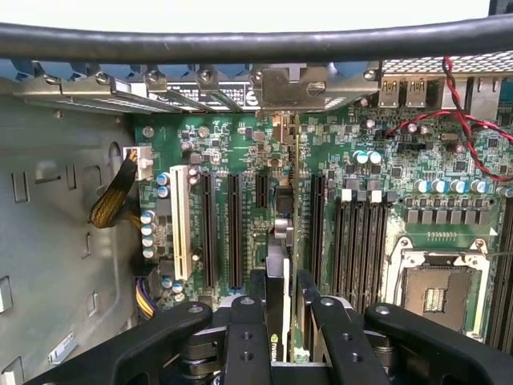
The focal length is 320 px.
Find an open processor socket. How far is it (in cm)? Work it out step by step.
Position in the image: (437, 297)
Edges: (384, 284), (487, 290)
Span in pixels = sqrt((487 - 384)**2 + (290 - 284)**2) = 103 px
True span ~ 8.0 cm
Distance = focal length * true span / span in pixels = 320 * 8.0 / 103 = 24.9 cm
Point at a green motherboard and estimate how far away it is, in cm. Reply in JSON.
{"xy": [232, 144], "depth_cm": 23.3}
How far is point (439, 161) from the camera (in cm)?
22.6
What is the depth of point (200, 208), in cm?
24.0
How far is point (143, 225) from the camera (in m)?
0.24
